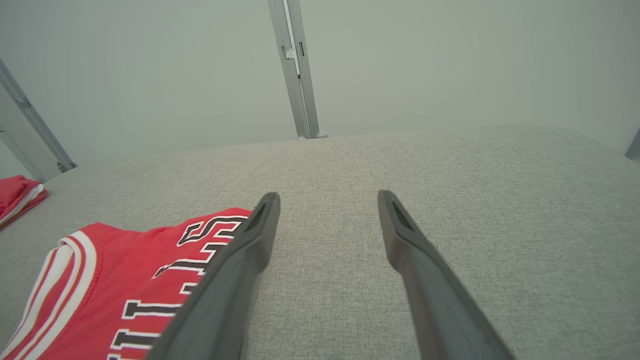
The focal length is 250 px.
- So how far away from us is the surface at column 261, row 303 in this picture?
a) 0.088 meters b) 0.425 meters c) 0.040 meters d) 0.194 meters
- d
- is the surface at column 538, row 332 behind the surface at column 197, row 46 depth-wise
a) No b) Yes
- a
- Judge whether the surface at column 498, row 217 lies more than 0.11 meters away from the camera.
a) No b) Yes
- b
- From this vantage point, how far off is the surface at column 349, row 69?
a) 1.347 meters b) 0.680 meters
- b
- How do the surface at column 68, row 83 and the surface at column 72, row 310 compare, which is closer to the camera?
a) the surface at column 68, row 83 b) the surface at column 72, row 310
- b
- Roughly how far is the surface at column 72, row 310 from the surface at column 538, row 332 in the actual scene?
a) 0.339 meters b) 1.181 meters c) 0.182 meters d) 0.633 meters
- a
